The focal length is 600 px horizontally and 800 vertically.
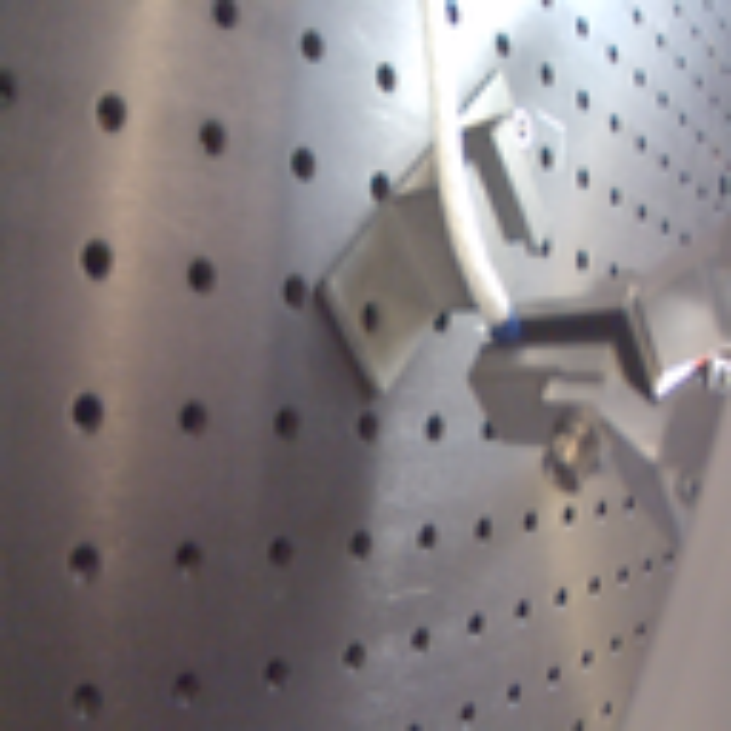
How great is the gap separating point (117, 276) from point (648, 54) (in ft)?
0.92

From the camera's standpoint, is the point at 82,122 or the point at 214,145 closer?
the point at 82,122

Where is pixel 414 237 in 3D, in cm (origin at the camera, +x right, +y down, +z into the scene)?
(1.3, -3.0, 17.9)

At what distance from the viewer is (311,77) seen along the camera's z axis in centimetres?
16.4

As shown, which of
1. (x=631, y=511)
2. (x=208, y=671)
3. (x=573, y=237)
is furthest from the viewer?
(x=631, y=511)

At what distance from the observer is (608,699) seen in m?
0.27

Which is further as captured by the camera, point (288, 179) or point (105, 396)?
point (288, 179)

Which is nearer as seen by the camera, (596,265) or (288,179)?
(288,179)

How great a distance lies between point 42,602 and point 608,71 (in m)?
0.28

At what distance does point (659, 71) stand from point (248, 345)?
264 mm

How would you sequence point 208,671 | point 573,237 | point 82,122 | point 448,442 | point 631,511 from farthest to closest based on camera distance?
point 631,511, point 573,237, point 448,442, point 208,671, point 82,122

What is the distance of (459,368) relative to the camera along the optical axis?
20.1 cm

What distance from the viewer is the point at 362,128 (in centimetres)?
17.5

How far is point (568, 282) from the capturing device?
0.779 ft

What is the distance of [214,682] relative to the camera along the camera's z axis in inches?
5.92

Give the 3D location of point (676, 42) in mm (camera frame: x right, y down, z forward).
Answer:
(182, -147, 307)

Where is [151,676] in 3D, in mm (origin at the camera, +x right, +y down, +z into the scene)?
(-56, 59, 140)

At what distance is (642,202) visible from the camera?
0.28 meters

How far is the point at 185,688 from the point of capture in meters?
0.15

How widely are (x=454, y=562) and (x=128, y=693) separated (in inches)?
4.44

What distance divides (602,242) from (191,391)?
18.9 cm

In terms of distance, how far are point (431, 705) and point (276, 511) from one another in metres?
0.08

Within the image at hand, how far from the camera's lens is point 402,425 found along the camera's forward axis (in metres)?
0.19
